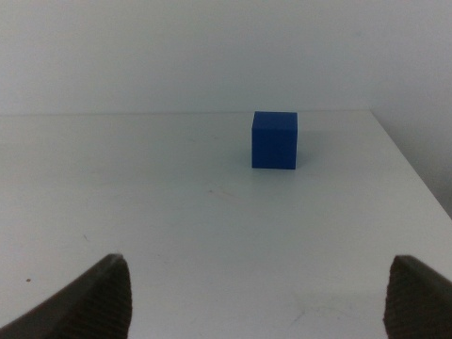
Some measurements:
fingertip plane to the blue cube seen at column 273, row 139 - 35 cm
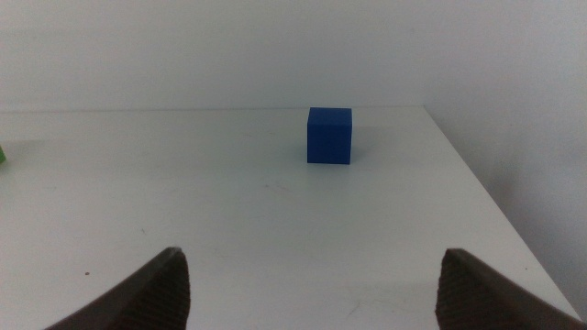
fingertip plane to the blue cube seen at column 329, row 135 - 35 cm
